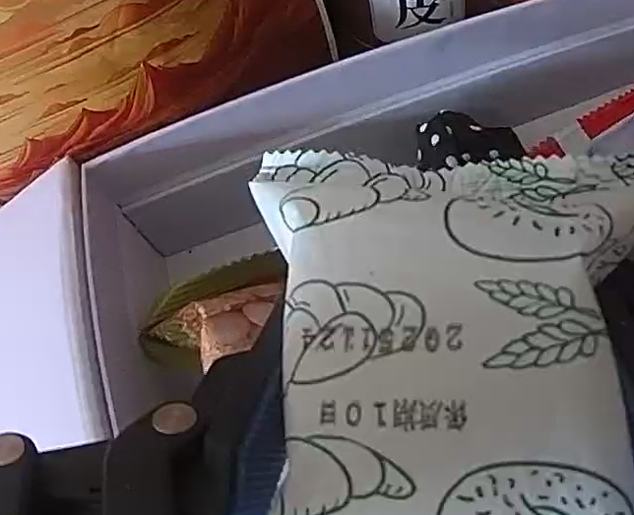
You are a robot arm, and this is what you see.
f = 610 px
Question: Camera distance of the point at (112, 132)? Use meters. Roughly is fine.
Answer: Approximately 0.16 m.

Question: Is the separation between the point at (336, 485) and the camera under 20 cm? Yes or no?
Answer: Yes.

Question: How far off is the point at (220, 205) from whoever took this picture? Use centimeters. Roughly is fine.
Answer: Approximately 19 cm.

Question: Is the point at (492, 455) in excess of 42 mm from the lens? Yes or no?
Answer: Yes.

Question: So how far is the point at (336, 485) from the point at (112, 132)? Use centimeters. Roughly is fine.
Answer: Approximately 12 cm.

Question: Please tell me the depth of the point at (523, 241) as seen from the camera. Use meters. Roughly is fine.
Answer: Approximately 0.09 m.

